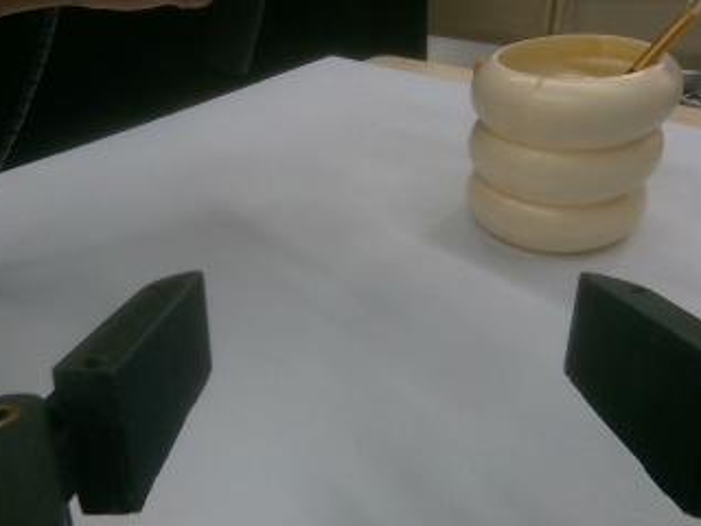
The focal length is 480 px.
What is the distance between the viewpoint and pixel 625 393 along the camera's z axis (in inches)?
3.35

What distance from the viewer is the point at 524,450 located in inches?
7.25

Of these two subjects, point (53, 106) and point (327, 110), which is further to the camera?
point (53, 106)

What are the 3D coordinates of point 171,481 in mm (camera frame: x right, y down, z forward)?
(-72, 88, 189)

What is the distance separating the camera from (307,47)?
1.061 metres

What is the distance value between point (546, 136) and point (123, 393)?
0.740 ft

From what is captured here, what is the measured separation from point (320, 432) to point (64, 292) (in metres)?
0.202

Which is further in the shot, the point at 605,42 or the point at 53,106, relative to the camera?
the point at 53,106

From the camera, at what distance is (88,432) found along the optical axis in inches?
2.47

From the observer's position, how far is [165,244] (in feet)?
1.081

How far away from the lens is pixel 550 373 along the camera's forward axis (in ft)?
0.691

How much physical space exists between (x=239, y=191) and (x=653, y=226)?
0.287m

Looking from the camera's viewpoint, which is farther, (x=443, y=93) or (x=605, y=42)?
(x=443, y=93)

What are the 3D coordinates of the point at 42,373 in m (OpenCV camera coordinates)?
(-0.161, 0.058, 0.244)

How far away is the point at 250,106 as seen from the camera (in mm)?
539

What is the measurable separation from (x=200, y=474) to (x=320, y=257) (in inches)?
5.73

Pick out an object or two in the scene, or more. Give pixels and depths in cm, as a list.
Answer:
- cup (566, 141): 23.1 cm

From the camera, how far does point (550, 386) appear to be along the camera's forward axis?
0.205 meters
